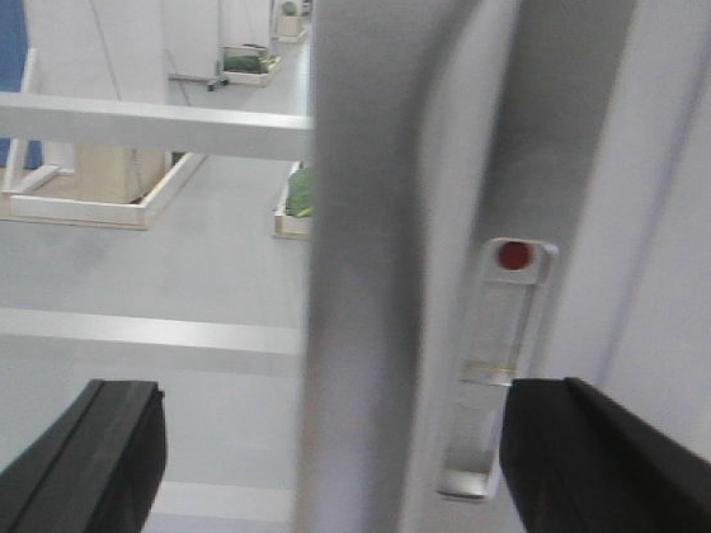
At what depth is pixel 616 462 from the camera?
0.09 metres

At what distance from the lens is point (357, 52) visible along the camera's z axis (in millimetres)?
104

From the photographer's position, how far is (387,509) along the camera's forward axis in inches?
5.92

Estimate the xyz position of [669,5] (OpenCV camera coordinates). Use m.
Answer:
(0.073, -0.061, 0.148)

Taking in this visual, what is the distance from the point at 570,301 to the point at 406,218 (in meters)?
0.09

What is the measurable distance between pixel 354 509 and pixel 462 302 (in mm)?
63

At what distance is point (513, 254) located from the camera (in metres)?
0.17

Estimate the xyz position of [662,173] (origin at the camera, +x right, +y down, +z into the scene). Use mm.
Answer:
(80, -24, 167)

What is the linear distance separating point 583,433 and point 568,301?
9.1 cm

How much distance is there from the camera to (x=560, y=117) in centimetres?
15.6

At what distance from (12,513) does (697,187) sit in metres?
0.17

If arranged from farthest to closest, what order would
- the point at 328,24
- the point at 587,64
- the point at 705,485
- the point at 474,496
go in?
the point at 474,496, the point at 587,64, the point at 328,24, the point at 705,485

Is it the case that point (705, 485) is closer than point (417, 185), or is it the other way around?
point (705, 485)

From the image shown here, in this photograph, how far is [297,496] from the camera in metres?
0.15

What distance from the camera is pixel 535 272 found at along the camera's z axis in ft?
0.57

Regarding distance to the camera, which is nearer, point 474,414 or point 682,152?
point 682,152

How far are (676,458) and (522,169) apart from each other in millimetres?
92

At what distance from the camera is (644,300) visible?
18.2 centimetres

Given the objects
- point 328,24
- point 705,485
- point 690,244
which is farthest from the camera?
point 690,244

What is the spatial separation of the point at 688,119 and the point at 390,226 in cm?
9.2

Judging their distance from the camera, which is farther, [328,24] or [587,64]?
[587,64]

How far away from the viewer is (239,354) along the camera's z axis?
0.717 ft

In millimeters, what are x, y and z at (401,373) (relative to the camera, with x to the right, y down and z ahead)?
(10, 23, 134)
